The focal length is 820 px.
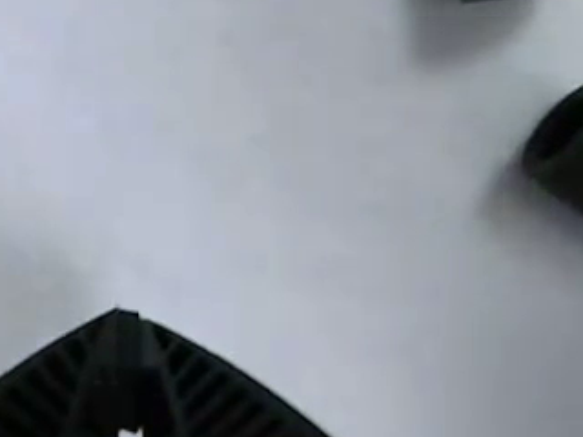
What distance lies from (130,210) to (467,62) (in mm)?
61

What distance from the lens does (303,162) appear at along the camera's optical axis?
13.9 centimetres

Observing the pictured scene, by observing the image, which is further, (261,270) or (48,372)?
(261,270)

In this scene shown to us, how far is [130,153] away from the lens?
0.450ft

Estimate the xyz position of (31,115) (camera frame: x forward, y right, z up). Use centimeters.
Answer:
(13.5, -4.4, 1.7)

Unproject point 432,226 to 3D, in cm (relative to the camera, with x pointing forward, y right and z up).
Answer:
(14.3, 2.3, -0.1)

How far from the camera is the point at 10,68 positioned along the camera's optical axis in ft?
0.437

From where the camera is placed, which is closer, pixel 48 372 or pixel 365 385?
pixel 48 372

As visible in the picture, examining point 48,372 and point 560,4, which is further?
point 560,4

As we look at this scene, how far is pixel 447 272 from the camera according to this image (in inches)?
5.68

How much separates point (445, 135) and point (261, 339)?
4.6 centimetres

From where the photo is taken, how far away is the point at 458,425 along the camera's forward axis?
0.149 metres

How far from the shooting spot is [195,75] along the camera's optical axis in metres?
0.136

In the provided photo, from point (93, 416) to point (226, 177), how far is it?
0.047 metres

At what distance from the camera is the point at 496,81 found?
0.139 metres

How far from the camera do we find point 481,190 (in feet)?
0.467

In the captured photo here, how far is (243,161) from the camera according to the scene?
139 mm

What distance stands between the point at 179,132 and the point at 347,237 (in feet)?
0.110

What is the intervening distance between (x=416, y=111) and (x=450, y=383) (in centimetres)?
4.7

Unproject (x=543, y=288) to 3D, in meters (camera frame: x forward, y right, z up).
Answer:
(0.146, 0.042, -0.012)
